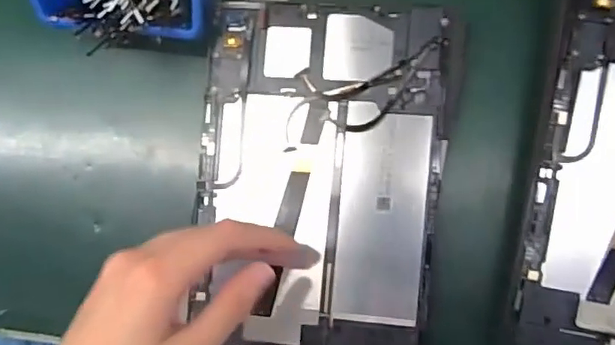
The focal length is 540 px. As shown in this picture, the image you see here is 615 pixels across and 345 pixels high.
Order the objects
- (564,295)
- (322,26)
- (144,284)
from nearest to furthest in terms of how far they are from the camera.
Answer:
(144,284)
(564,295)
(322,26)

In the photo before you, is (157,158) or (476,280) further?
(157,158)

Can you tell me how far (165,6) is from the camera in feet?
1.159

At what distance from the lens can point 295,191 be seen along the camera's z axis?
34.9 centimetres

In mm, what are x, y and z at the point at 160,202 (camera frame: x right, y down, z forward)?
(-102, 22, 379)

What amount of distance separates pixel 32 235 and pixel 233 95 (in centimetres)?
18.4

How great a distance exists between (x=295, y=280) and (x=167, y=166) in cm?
12.4

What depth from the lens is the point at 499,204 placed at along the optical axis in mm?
355

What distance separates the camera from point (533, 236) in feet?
1.075

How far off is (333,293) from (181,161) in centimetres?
14.2

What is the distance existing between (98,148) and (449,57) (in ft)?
0.816

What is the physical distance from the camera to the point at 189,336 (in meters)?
0.233

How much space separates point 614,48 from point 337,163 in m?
0.176

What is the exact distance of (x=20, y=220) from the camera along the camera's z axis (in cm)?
39.6

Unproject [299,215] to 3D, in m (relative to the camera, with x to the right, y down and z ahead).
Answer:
(-0.005, 0.028, 0.348)

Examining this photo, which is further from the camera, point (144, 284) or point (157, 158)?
point (157, 158)

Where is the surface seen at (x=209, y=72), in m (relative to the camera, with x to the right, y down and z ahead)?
(-0.064, -0.064, 0.360)

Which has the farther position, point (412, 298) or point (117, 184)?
point (117, 184)

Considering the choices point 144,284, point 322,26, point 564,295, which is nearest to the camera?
point 144,284

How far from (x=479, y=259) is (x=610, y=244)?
75mm

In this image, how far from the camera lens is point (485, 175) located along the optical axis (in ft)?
1.182

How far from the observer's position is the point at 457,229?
362 millimetres

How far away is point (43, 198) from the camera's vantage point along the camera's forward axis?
39.6 centimetres
